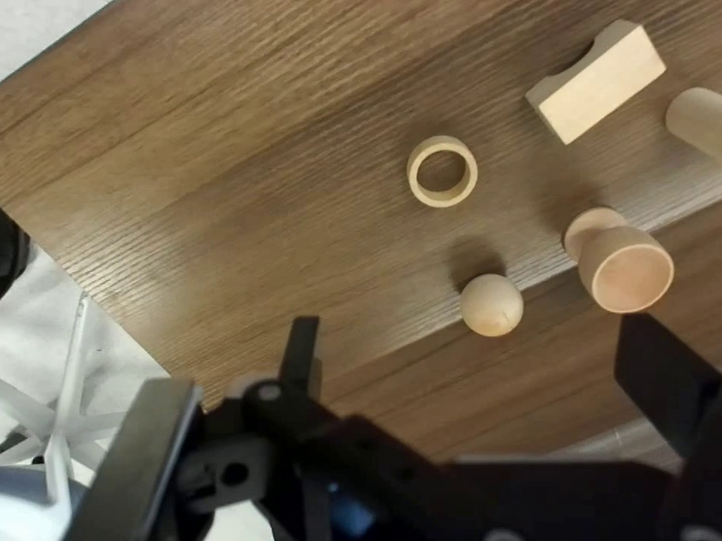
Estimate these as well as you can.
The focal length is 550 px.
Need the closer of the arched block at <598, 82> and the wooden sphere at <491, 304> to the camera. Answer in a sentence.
For the arched block at <598, 82> versus the wooden sphere at <491, 304>, closer to the camera is the arched block.

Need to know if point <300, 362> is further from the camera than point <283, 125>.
no

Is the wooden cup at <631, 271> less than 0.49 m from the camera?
yes

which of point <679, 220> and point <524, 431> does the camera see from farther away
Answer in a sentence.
In terms of distance to the camera, between point <679, 220> and point <524, 431> the larger belongs to point <524, 431>.

